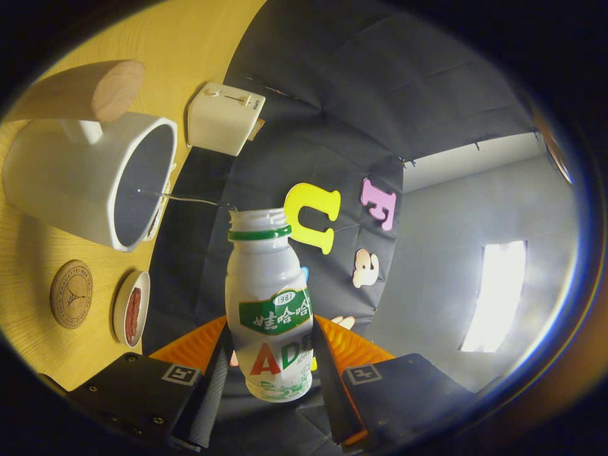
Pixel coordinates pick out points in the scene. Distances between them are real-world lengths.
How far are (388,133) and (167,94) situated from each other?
132.3 centimetres

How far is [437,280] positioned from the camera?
1724 mm

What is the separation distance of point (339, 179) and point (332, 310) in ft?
2.715

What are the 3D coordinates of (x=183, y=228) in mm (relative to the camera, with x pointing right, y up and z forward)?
(-455, 2, 696)

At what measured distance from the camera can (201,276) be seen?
2.374ft

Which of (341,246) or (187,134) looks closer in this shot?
(187,134)

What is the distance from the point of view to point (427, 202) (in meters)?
2.156

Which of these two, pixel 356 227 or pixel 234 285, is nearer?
pixel 234 285

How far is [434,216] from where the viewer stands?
2.025 metres

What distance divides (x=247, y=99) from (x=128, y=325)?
63.1 centimetres

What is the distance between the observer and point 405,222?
2.320 metres

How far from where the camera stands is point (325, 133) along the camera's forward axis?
1.083 m

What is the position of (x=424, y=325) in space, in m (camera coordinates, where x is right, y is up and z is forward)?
(1.250, -1.074, 1.605)

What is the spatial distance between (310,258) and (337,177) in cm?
52.9

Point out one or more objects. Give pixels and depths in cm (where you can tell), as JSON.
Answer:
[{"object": "small white dish", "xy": [131, 308]}, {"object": "round wooden coaster", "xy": [71, 295]}, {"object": "white box-shaped appliance", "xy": [223, 121], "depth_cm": 40.7}, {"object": "wooden handle", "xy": [84, 92]}, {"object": "table", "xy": [7, 254]}, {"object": "small white bottle", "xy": [268, 285], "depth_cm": 10.1}]

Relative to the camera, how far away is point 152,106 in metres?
0.192

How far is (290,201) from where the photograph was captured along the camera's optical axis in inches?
37.24

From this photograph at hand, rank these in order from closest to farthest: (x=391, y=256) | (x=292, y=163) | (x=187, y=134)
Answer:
1. (x=187, y=134)
2. (x=292, y=163)
3. (x=391, y=256)
